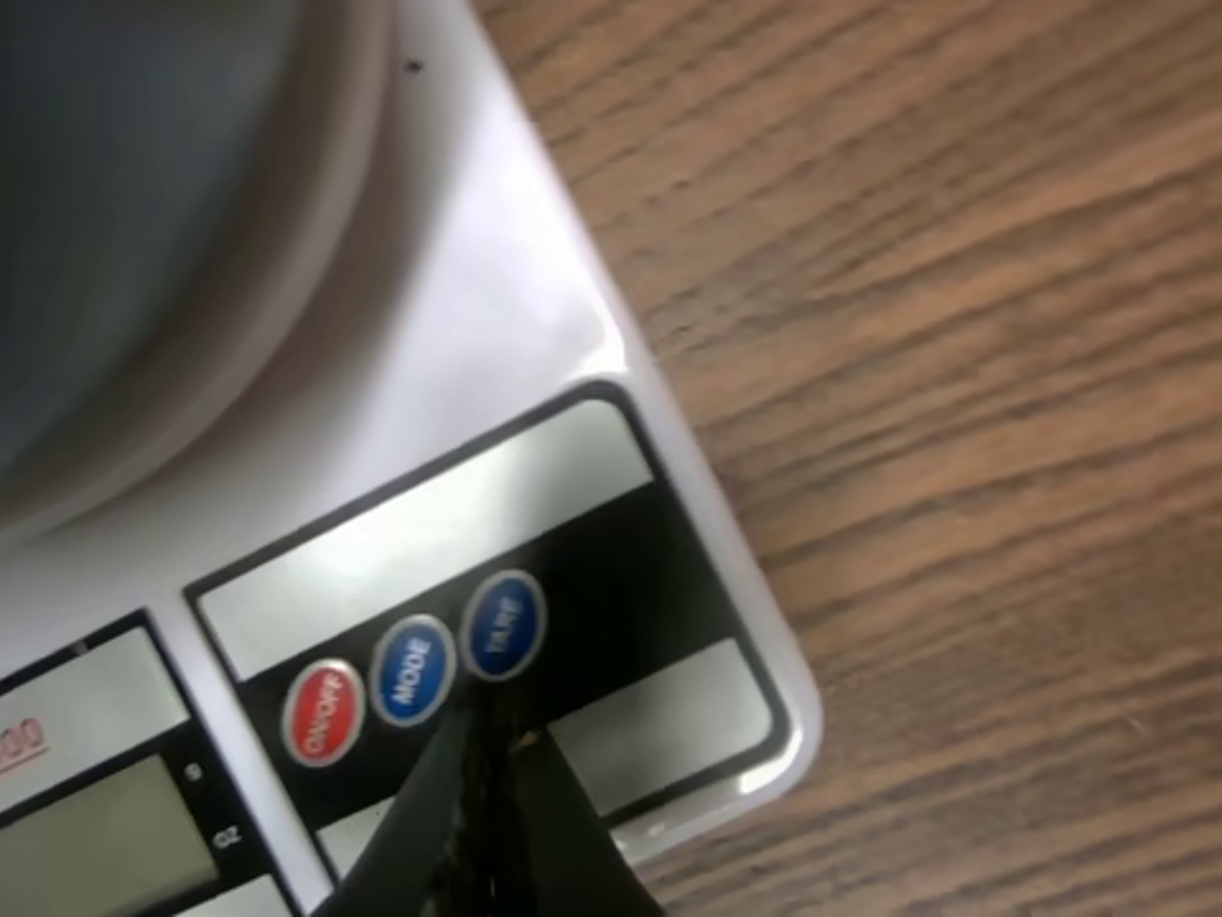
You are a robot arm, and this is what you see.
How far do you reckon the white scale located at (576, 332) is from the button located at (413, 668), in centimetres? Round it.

The distance is about 5 cm.

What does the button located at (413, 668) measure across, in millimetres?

My estimate is 11 mm.

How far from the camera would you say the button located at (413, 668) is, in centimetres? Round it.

About 11 cm.

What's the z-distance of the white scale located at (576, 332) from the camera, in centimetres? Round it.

I'd estimate 11 cm.

